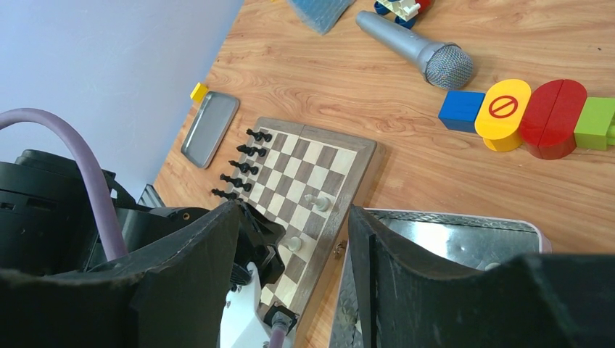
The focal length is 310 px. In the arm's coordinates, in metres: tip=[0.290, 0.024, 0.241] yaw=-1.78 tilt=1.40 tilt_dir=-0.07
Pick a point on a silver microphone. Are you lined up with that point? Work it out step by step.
Silver microphone: at (442, 61)
Spot straight below the gripper: (447, 272)
Error right in the picture ~ 0.053 m
Error up in the picture ~ 0.208 m
Picture right, in the arm's axes = (cos(yaw), sin(yaw)) = (cos(-1.78), sin(-1.78)) = (-0.208, -0.978)
Picture up, in the arm's axes = (-sin(yaw), cos(yaw)) = (0.978, -0.208)
Move = error right * picture right + error up * picture up = 0.053 * (-0.208, -0.978) + 0.208 * (0.978, -0.208) = (0.192, -0.095) m
Goal = tip + move = (0.290, 0.024) + (0.192, -0.095) = (0.482, -0.071) m
Length of the move = sqrt(0.192**2 + (-0.095)**2) = 0.214 m
Lined up (within 0.02 m)? 0.214 >= 0.02, so no
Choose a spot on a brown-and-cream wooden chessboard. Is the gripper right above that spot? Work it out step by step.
Brown-and-cream wooden chessboard: at (319, 162)
Spot straight below the gripper: (447, 272)
Error right in the picture ~ -0.139 m
Error up in the picture ~ 0.163 m
Picture right, in the arm's axes = (cos(yaw), sin(yaw)) = (cos(-1.78), sin(-1.78)) = (-0.208, -0.978)
Picture up, in the arm's axes = (-sin(yaw), cos(yaw)) = (0.978, -0.208)
Move = error right * picture right + error up * picture up = -0.139 * (-0.208, -0.978) + 0.163 * (0.978, -0.208) = (0.188, 0.102) m
Goal = tip + move = (0.290, 0.024) + (0.188, 0.102) = (0.478, 0.126) m
Length of the move = sqrt(0.188**2 + 0.102**2) = 0.214 m
Lined up (within 0.02 m)? 0.214 >= 0.02, so no
